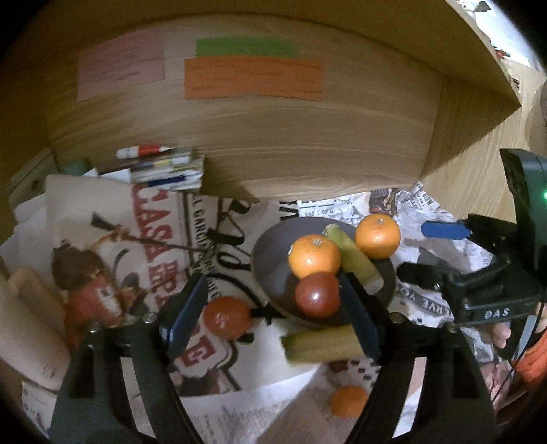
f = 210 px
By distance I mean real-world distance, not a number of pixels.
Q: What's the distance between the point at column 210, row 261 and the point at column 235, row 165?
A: 14.8 cm
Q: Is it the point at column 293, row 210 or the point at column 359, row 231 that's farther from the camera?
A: the point at column 293, row 210
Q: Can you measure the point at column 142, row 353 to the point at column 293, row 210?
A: 33.4 cm
